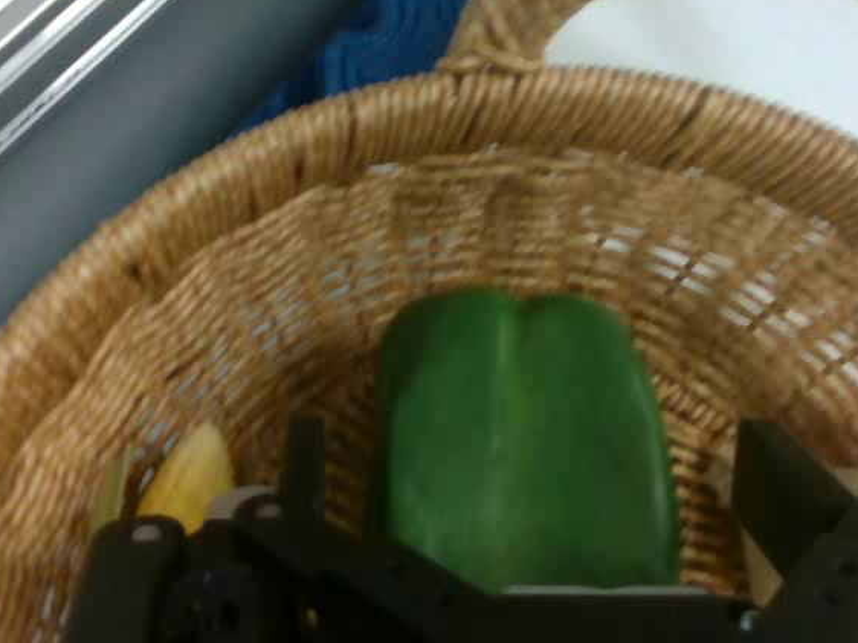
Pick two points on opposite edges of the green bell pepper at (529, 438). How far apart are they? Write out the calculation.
Actual span: about 5.7 cm
Edges: (382, 444), (664, 434)
Span in pixels = sqrt((664 - 382)^2 + (444 - 434)^2) = 282 px
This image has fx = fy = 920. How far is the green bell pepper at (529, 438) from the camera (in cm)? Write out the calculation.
Depth = focal length * actual span / span in pixels = 920 * 5.7 / 282 = 18.6 cm
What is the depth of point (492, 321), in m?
0.198
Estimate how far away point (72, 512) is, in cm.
20.5
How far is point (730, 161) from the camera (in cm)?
20.8
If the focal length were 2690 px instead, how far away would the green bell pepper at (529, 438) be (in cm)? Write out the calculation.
Depth = focal length * actual span / span in pixels = 2690 * 5.7 / 282 = 54.4 cm
